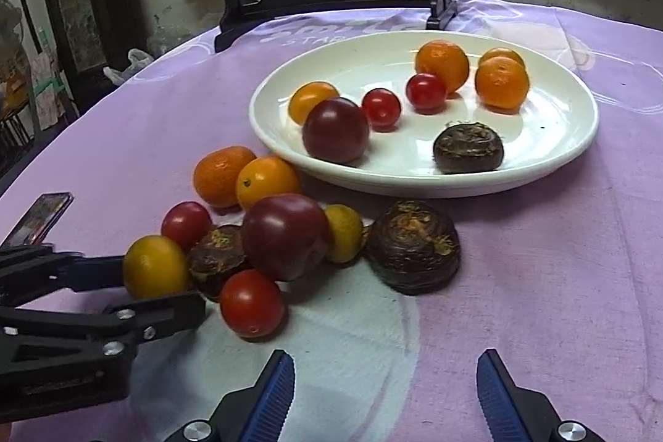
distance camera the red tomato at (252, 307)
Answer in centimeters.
15.3 cm.

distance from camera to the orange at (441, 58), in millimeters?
263 mm.

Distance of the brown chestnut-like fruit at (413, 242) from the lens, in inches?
6.5 in.

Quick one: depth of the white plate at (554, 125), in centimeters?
25.1 cm.

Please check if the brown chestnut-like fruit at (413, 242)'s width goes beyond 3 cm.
Yep.

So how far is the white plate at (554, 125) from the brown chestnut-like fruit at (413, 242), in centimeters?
16.9 cm.

